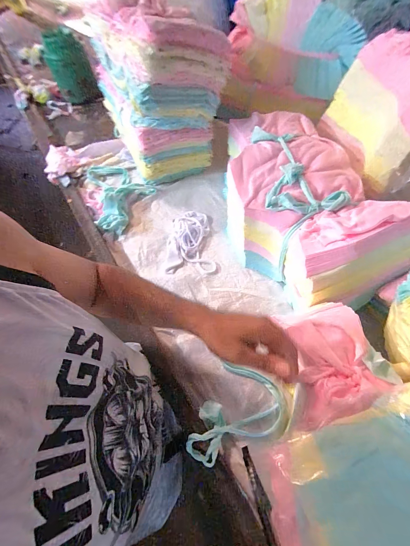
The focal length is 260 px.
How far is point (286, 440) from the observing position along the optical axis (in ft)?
1.03

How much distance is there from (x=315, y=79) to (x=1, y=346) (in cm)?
95.0

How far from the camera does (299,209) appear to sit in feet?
1.66

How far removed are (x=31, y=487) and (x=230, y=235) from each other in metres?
0.60

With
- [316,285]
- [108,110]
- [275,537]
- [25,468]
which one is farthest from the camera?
[108,110]

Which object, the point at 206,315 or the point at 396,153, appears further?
the point at 396,153

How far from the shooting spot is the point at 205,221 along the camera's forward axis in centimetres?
68.9

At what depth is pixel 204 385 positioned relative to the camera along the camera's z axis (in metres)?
0.51

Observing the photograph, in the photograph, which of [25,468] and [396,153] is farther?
[396,153]

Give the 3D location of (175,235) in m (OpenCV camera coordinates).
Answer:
(-0.078, -0.098, 0.666)

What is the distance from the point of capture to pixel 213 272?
623 mm

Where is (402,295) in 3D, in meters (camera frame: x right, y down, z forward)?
(0.238, 0.027, 0.307)

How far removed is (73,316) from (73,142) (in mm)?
960

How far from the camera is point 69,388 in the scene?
0.25m

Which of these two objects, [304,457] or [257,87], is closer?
[304,457]

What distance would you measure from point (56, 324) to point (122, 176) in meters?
0.67

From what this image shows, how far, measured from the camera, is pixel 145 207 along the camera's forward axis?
74.6 centimetres

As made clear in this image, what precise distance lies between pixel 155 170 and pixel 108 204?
6.39 inches

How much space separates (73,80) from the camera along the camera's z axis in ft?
3.14

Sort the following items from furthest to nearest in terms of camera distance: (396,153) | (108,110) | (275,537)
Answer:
1. (108,110)
2. (396,153)
3. (275,537)

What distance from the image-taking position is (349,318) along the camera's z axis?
1.272 ft

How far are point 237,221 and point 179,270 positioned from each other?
21.8cm

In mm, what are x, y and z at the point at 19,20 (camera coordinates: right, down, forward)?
(-1125, -1528, 1546)
